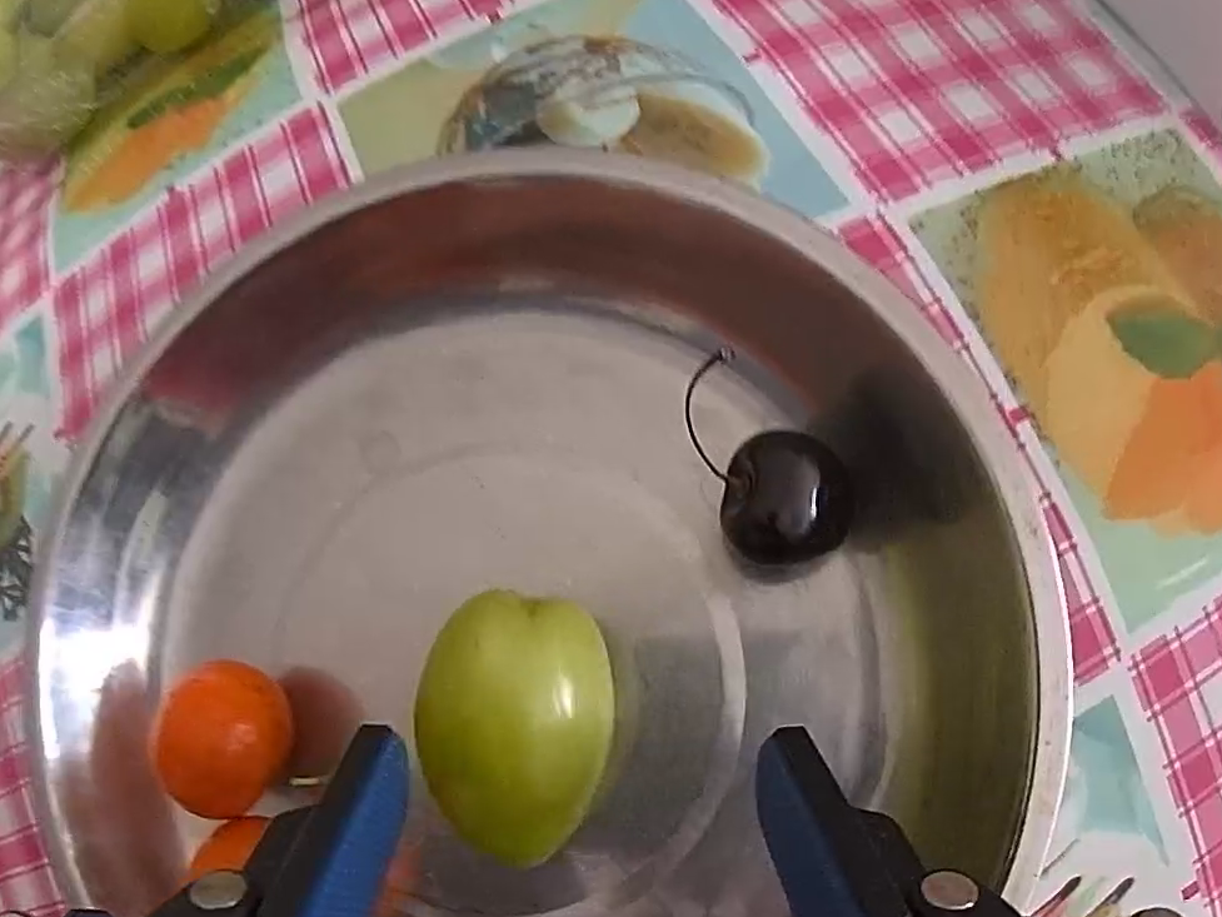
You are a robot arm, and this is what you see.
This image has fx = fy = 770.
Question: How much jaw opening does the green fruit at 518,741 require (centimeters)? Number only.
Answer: 4

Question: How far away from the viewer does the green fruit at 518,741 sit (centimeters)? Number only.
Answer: 13

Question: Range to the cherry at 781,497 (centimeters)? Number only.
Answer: 14

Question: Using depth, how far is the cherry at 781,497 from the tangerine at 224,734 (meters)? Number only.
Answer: 0.13

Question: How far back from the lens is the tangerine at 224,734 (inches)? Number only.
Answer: 6

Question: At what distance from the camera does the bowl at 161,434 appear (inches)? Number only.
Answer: 7

